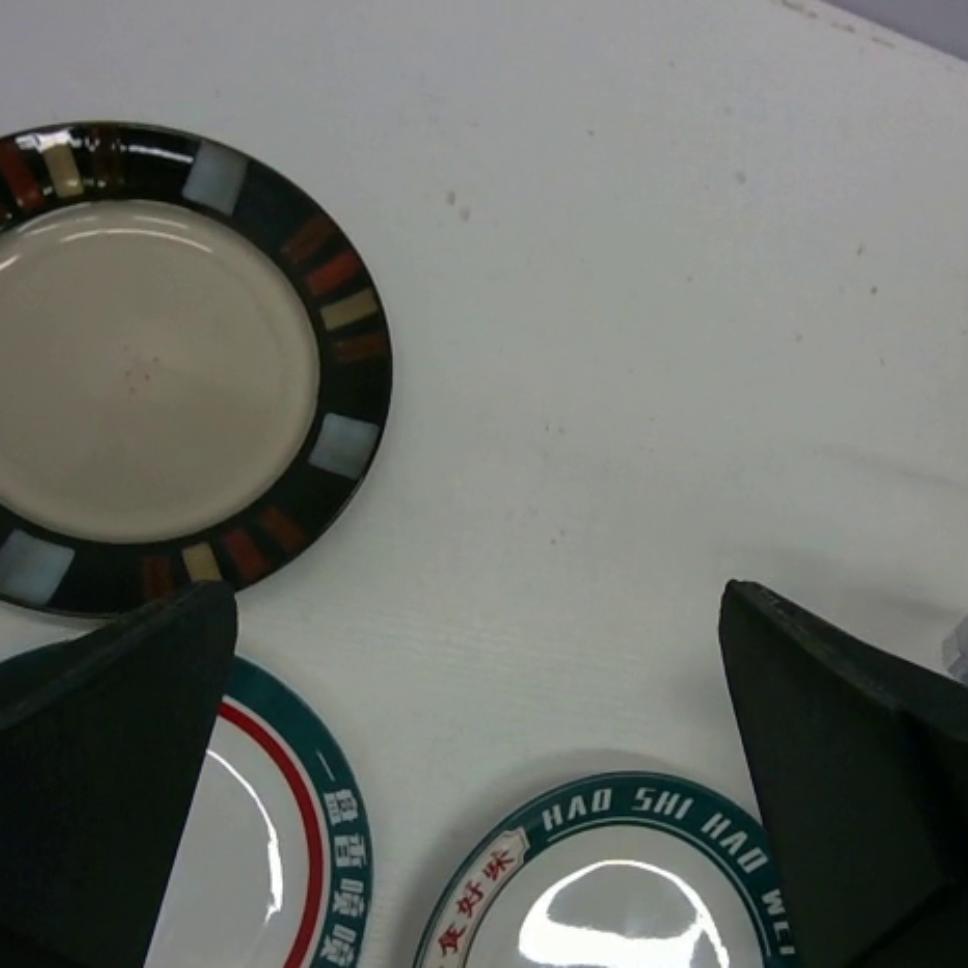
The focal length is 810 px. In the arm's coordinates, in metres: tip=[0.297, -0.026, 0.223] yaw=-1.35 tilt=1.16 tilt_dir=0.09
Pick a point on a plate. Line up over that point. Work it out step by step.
Plate: pixel (628, 883)
Going straight down, the gripper lands at: (351, 672)
Error right in the image ~ 0.127 m
Error up in the image ~ -0.094 m
Image right, in the arm's axes = (cos(yaw), sin(yaw)) = (cos(-1.35), sin(-1.35)) = (0.219, -0.976)
Image up, in the arm's axes = (-sin(yaw), cos(yaw)) = (0.976, 0.219)
Move = error right * image right + error up * image up = 0.127 * (0.219, -0.976) + (-0.094) * (0.976, 0.219) = (-0.064, -0.145) m
Target = tip + move = (0.297, -0.026) + (-0.064, -0.145) = (0.233, -0.171) m
Length of the move = sqrt((-0.064)**2 + (-0.145)**2) = 0.158 m
Lined up before the move (within 0.02 m)? 0.158 >= 0.02, so no
